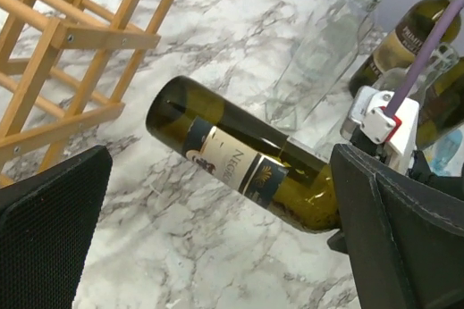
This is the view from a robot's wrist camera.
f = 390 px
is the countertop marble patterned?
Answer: Yes, it's white with grey marble veining.
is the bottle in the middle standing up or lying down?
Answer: It's lying on its side.
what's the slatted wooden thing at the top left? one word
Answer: Rack
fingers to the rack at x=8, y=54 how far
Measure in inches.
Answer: About 14.9 in from the rack at x=8, y=54.
